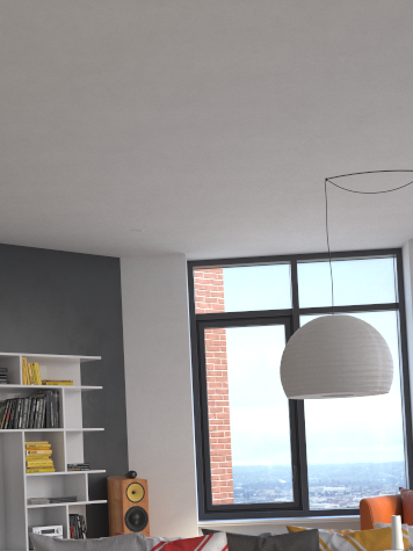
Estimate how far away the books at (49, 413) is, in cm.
843.8
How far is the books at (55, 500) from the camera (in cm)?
841.9
